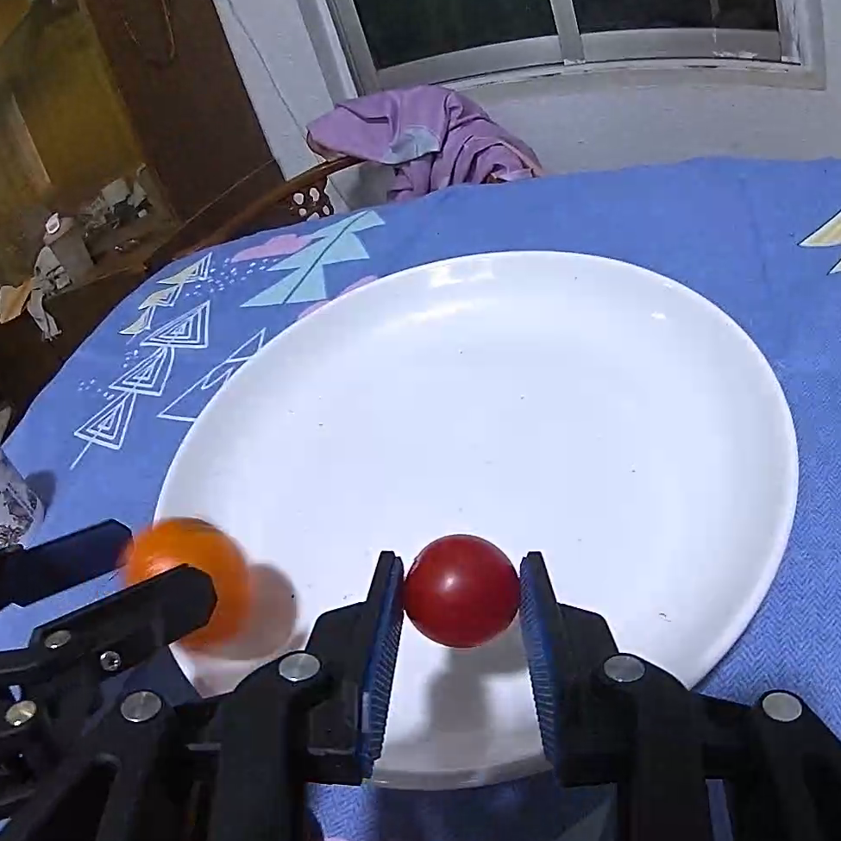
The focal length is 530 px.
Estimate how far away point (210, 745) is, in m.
0.065
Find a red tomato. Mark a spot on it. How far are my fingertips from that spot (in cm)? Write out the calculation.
Where the fingertips would meet: at (465, 580), depth ≈ 12.9 cm
Red tomato: at (462, 592), depth ≈ 11.4 cm
Ahead = object depth − fingertip depth = 11.4 − 12.9 = -1.5 cm
Right of the fingertips ≈ -0.1 cm
Down from the fingertips ≈ -0.2 cm
Straight-line distance = √(ahead² + right² + down²) = √((-1.5)² + (-0.1)² + (-0.2)²) = 1.5 cm
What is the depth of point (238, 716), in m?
0.065
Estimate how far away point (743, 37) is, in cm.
85.4
